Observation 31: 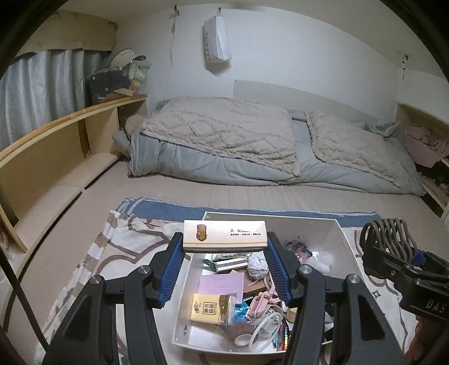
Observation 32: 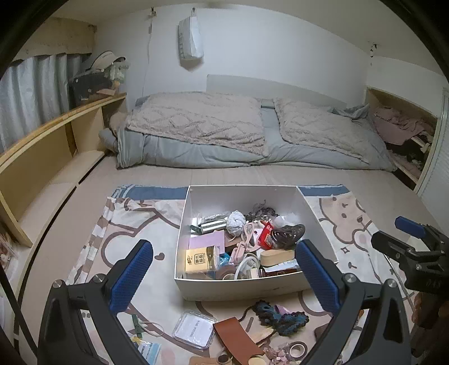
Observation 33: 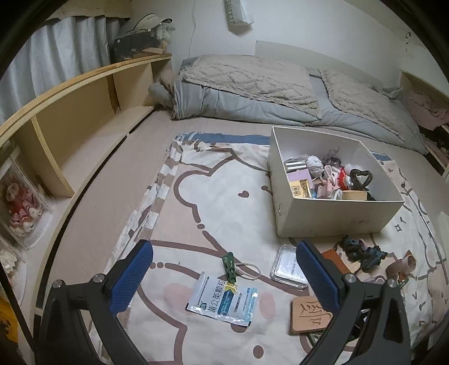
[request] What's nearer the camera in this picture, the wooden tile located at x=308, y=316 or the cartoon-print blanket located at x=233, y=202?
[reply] wooden tile
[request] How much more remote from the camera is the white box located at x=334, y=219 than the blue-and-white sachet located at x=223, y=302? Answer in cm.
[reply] 4.4
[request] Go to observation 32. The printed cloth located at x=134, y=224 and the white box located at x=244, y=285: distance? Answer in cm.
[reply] 35.1
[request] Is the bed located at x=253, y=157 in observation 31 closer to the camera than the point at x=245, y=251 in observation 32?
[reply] No
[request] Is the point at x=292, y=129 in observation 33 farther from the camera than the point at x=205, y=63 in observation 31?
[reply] No
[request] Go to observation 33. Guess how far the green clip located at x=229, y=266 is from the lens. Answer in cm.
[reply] 25.9
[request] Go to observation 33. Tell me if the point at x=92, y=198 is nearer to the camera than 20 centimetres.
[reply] No
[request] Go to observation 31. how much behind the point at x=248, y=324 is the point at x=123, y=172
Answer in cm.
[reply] 48.1
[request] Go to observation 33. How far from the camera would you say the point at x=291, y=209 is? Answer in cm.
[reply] 26.2
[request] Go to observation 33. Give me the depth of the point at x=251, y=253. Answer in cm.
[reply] 29.7
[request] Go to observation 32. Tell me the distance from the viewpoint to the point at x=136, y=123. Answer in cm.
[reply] 67.1
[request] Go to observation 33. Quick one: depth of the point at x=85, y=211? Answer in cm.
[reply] 34.1
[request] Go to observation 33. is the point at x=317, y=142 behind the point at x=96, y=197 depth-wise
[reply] Yes
